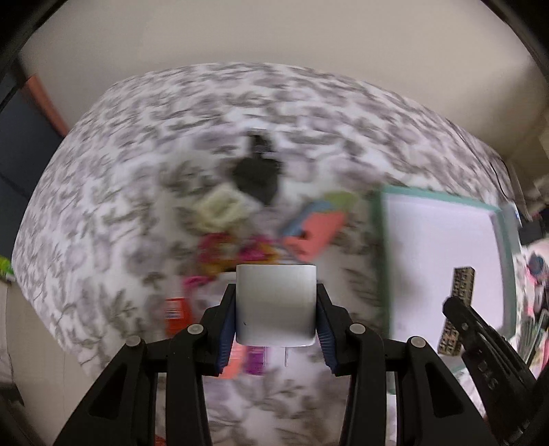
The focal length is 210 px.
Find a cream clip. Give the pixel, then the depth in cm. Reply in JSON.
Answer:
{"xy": [220, 209], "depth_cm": 20.9}

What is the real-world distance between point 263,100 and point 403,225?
0.30 m

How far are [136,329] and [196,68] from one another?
0.56 meters

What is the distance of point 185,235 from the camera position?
0.751 feet

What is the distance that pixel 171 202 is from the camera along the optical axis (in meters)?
0.24

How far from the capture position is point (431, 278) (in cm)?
20.3

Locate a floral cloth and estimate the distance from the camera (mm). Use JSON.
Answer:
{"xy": [137, 165], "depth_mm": 267}

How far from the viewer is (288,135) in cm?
27.4

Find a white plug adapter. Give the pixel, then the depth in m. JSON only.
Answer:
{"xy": [275, 302], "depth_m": 0.097}

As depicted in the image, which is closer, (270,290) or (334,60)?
(270,290)

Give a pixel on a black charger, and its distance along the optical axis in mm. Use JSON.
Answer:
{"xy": [256, 175], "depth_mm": 209}

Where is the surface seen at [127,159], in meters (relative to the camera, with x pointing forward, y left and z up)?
(0.276, 0.246, 0.130)

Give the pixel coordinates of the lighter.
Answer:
[464, 282]

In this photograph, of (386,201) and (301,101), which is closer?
(386,201)

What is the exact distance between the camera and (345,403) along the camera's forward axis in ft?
0.53

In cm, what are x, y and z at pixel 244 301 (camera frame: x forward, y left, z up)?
(9.9, 1.5, -3.2)

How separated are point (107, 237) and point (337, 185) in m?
0.32

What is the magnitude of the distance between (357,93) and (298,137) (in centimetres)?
19.9

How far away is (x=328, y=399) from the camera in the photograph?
6.52 inches

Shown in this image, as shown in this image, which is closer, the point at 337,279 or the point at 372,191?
the point at 337,279

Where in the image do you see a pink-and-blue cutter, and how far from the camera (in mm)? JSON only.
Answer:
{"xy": [316, 230], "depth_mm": 209}

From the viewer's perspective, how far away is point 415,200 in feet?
0.75

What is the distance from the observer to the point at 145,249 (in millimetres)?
223
